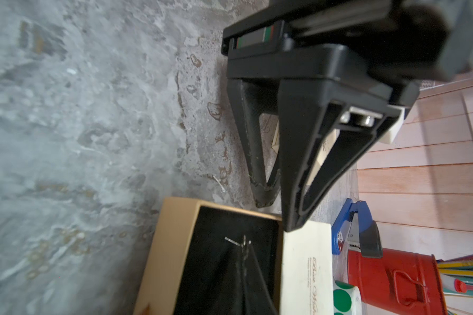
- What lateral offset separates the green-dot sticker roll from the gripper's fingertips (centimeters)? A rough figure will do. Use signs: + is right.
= 14
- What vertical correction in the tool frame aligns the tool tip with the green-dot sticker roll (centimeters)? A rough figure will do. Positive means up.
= -18
